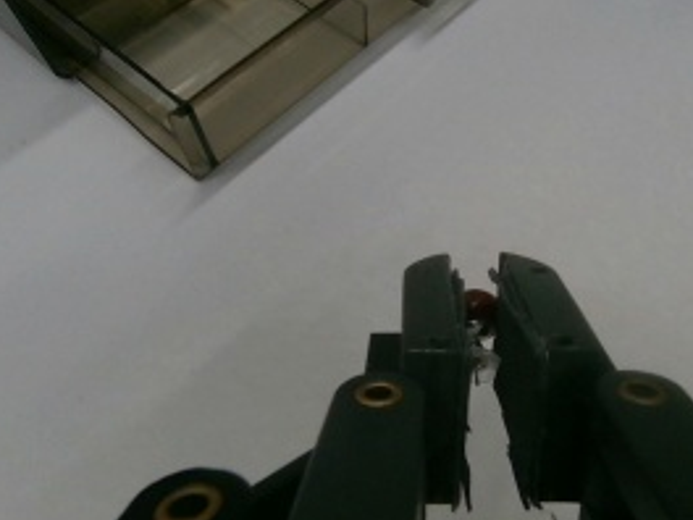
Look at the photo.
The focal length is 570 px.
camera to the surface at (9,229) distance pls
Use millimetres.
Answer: About 181 mm
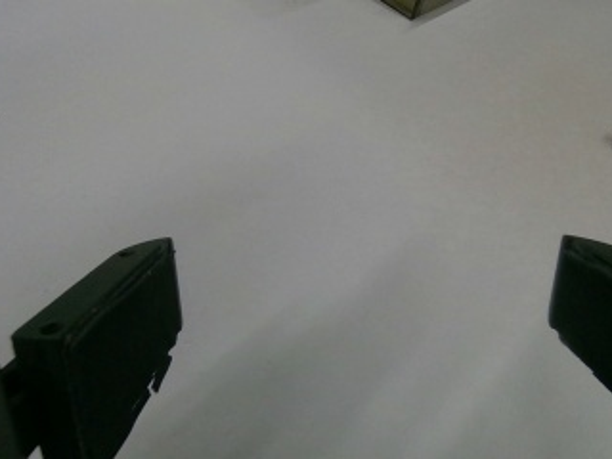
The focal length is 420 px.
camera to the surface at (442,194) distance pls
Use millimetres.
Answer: About 173 mm
